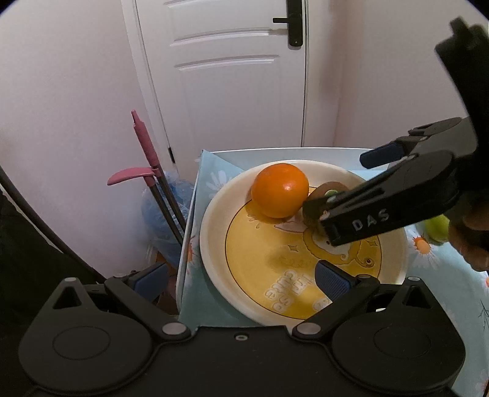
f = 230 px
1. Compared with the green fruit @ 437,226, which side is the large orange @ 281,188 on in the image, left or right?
left
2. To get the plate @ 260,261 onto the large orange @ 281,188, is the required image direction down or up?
up
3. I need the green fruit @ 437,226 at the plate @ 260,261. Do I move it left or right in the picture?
left
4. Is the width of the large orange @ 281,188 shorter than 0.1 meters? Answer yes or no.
Yes
